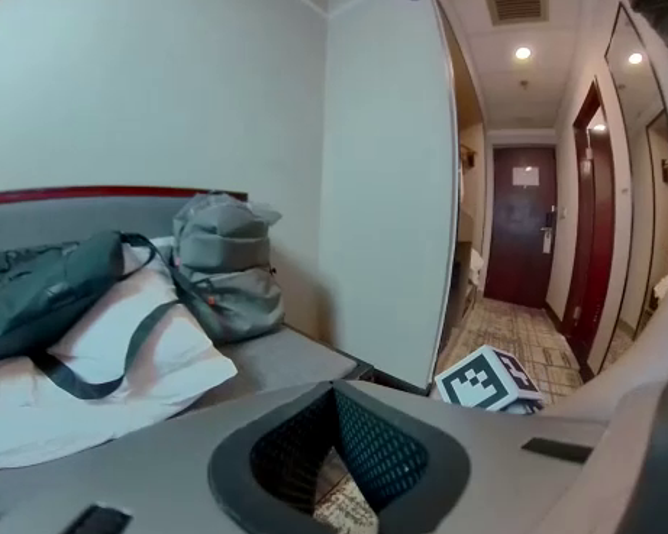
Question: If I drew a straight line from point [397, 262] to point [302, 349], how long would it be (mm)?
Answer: 588 millimetres

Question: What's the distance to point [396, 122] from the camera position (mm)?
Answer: 855 millimetres

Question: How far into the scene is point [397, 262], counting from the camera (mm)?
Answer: 930 millimetres

